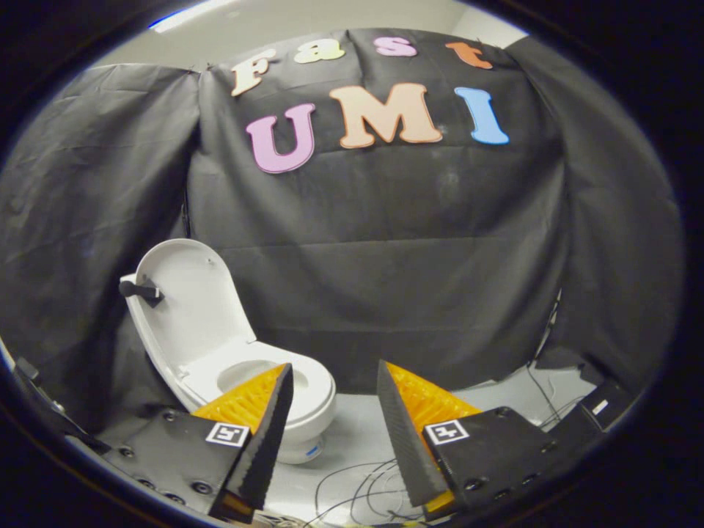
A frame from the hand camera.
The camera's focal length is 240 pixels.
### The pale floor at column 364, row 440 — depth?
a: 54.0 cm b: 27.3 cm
a

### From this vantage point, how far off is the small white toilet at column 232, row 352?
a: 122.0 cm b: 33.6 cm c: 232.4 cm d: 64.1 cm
d

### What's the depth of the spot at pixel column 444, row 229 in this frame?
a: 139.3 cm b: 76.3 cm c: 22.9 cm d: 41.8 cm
b

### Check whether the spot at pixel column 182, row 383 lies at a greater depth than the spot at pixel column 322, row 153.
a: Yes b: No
b

